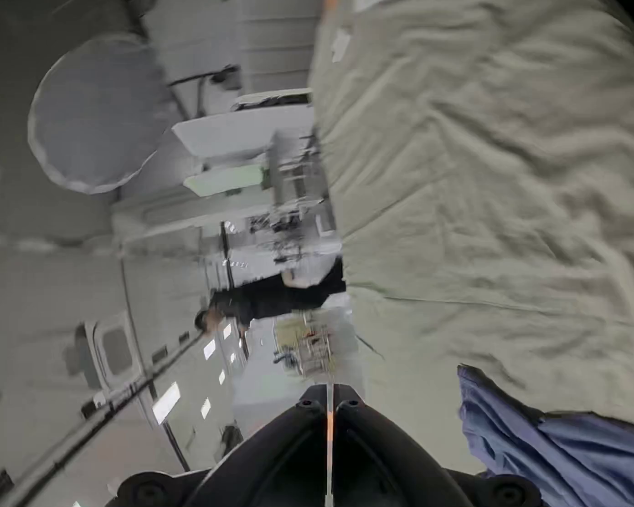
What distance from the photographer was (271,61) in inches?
38.22

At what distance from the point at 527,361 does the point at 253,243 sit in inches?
315.34

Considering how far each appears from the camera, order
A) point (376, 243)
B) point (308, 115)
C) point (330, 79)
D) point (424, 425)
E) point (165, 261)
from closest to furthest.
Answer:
point (424, 425) < point (376, 243) < point (330, 79) < point (308, 115) < point (165, 261)

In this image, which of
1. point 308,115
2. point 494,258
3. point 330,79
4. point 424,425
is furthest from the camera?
point 308,115

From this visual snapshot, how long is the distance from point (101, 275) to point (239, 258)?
415.5cm

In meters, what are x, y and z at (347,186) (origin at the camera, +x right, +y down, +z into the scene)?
(0.105, -0.233, 0.871)

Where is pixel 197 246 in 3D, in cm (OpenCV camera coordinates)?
(-390.1, -28.3, 790.9)

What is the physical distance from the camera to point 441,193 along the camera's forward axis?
377 millimetres

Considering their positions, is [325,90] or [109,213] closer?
[325,90]

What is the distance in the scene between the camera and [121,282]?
18.281ft

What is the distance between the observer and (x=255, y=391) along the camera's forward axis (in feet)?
21.602

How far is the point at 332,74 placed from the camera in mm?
823

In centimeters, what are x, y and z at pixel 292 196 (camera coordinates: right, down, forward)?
(-55.0, -130.6, 579.3)

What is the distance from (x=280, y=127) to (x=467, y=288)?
3.382m

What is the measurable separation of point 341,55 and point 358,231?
60.0 cm

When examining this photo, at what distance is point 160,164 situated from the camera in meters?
6.210

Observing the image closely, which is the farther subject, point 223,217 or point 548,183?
point 223,217

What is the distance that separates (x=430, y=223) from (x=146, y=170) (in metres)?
7.960

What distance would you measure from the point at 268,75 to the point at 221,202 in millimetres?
5363

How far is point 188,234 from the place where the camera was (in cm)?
799.8

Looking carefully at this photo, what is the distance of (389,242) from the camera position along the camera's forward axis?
60.5cm

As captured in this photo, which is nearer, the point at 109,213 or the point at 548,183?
the point at 548,183

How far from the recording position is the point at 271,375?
6.801m
